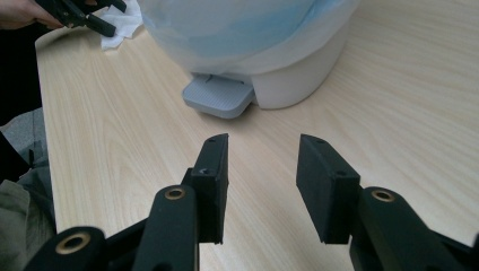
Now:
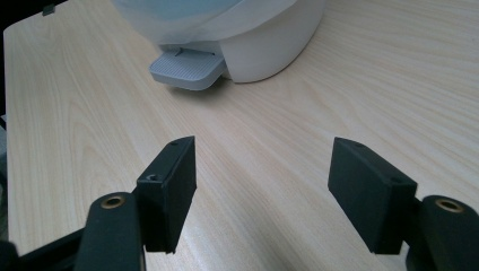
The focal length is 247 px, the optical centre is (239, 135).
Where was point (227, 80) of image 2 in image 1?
[254, 106]
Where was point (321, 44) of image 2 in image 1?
[343, 72]
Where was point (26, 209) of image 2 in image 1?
[72, 224]
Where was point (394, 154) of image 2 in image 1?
[416, 189]
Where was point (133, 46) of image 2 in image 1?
[161, 65]
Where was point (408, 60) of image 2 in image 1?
[429, 93]
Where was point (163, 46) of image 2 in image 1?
[194, 73]
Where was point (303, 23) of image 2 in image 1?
[328, 55]
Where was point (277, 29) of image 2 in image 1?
[305, 64]
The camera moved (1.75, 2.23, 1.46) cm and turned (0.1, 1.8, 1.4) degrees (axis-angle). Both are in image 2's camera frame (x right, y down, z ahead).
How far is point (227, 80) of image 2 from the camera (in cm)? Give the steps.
In image 1: (254, 106)
Lens distortion: small
Without the rotation = (254, 106) rotated by (-0.1, -1.8, -1.4) degrees = (246, 106)
Parallax in y = 106 - 80 = 26 px
Pixels from centre = 106 - 135 = -29 px
Depth = (focal length * move down - pixels from centre * move ahead) / parallax = (247 * 2.23 - (-29) * 1.46) / 26 = (550.81 - (-42.34)) / 26 = 593.15 / 26 = 22.8 cm
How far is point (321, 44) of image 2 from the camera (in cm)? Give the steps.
In image 1: (343, 72)
Lens distortion: small
Without the rotation = (343, 72) rotated by (-0.1, -1.8, -1.4) degrees = (332, 71)
Parallax in y = 71 - 44 = 27 px
Pixels from centre = 71 - 135 = -64 px
Depth = (focal length * move down - pixels from centre * move ahead) / parallax = (247 * 2.23 - (-64) * 1.46) / 27 = (550.81 - (-93.44)) / 27 = 644.25 / 27 = 23.9 cm
